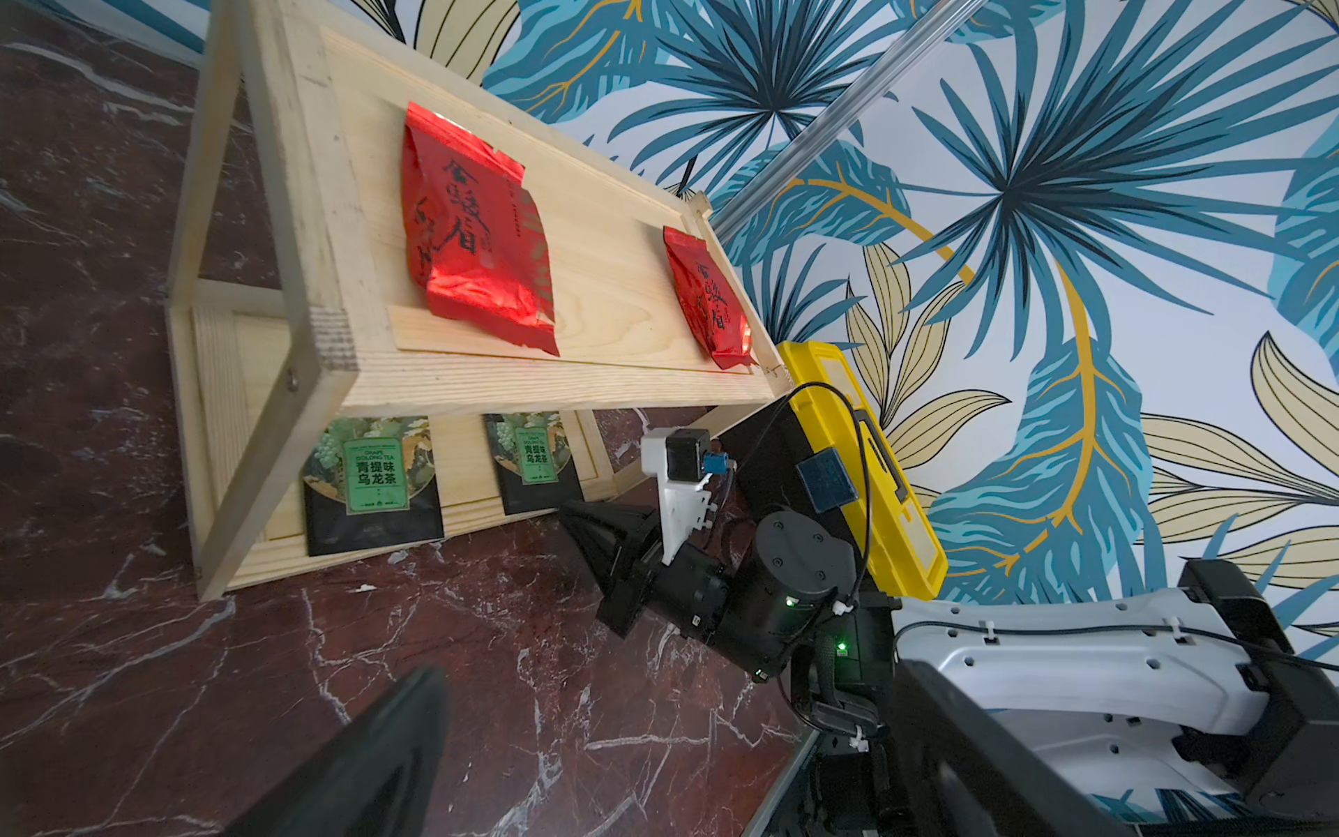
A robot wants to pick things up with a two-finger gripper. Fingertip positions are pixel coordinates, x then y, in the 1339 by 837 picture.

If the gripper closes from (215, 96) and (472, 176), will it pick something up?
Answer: No

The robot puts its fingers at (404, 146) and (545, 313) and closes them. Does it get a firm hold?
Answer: No

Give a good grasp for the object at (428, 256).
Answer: [[370, 193], [557, 264]]

